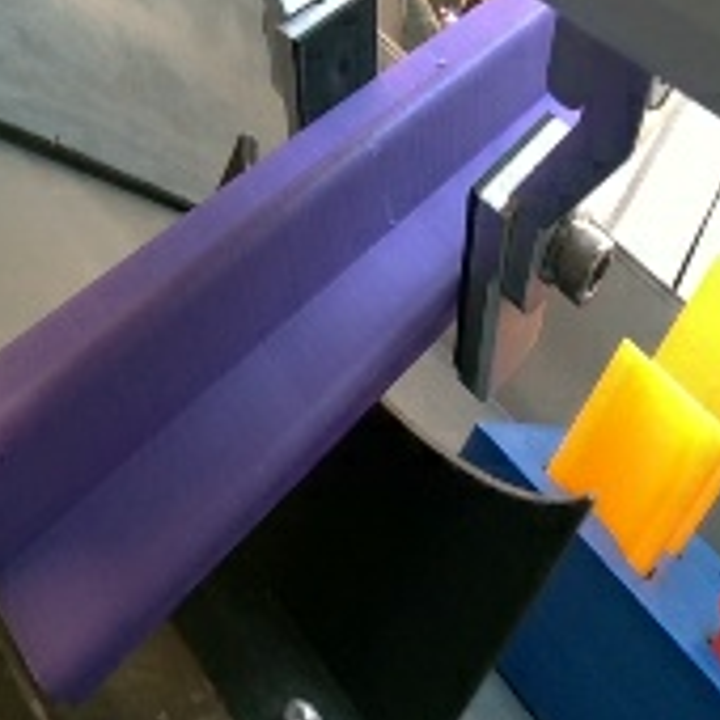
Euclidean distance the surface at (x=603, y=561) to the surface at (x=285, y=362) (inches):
6
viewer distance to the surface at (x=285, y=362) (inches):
5
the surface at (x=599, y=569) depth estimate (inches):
9
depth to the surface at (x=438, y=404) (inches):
18
